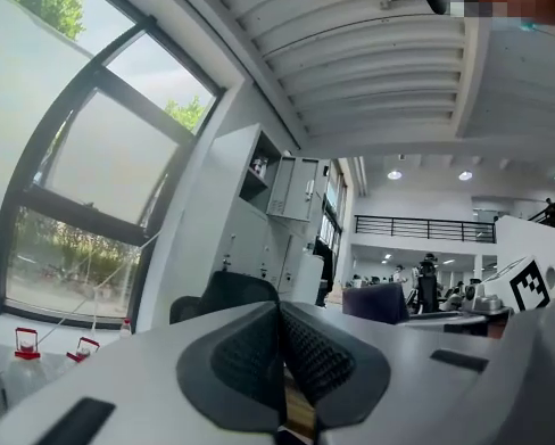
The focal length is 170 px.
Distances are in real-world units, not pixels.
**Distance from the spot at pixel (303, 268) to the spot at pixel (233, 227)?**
The Euclidean distance from the spot at pixel (233, 227) to the spot at pixel (303, 268) measures 3.1 ft.

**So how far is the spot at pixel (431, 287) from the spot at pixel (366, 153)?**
As the crow flies, the spot at pixel (431, 287) to the spot at pixel (366, 153) is 6.0 ft.

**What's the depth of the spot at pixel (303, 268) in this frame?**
The z-distance from the camera to the spot at pixel (303, 268) is 5.1 ft.

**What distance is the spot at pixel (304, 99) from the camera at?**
The camera is separated from the spot at pixel (304, 99) by 5.8 ft.

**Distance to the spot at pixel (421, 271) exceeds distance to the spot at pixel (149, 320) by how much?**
How much farther the spot at pixel (421, 271) is than the spot at pixel (149, 320) from the camera: 3.1 ft.

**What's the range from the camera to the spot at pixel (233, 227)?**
The spot at pixel (233, 227) has a depth from the camera of 2.6 ft.

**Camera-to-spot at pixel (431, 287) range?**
The spot at pixel (431, 287) appears at a camera distance of 5.0 ft.

